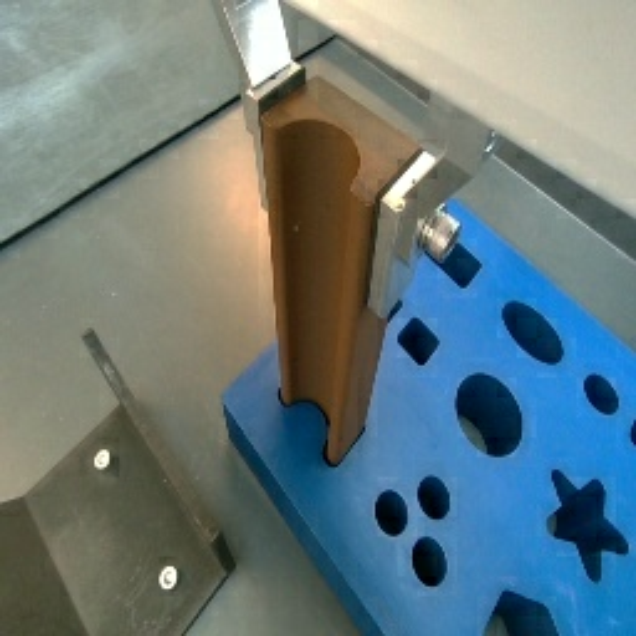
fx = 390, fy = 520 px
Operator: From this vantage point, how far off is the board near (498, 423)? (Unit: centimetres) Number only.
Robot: 26.8
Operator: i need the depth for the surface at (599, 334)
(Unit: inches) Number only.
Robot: 11.0
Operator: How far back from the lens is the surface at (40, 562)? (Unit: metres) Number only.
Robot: 0.228
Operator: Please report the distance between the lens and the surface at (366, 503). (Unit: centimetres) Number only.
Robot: 21.7
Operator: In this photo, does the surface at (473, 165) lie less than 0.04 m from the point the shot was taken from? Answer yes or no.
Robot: no
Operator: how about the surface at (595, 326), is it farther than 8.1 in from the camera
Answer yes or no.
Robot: yes
